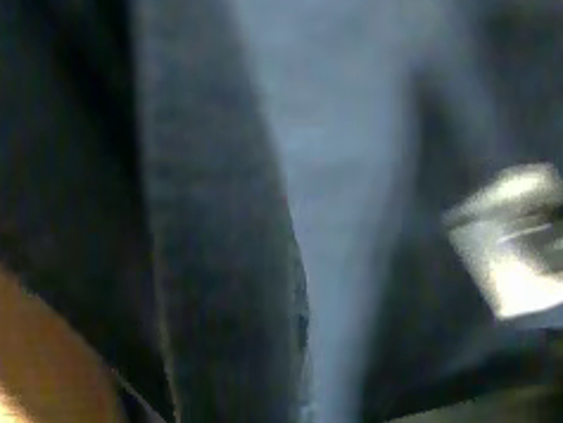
Judge whether the surface at (447, 222) lies more than 77 centimetres away from the camera. Yes or no?
=> No
in the picture how much farther away the surface at (416, 160) is than the surface at (146, 352)
(in cm)
=> 7.6 centimetres
How far from the camera would you say the surface at (452, 295) is (cm)?
=> 31.8 centimetres
Need depth of the surface at (127, 417) from the camera. (in cm)
=> 24.7 centimetres
Depth estimate for the surface at (96, 67), please. (in cm)
=> 22.5 centimetres
Depth to the surface at (136, 62), please. (in cm)
=> 23.1 centimetres
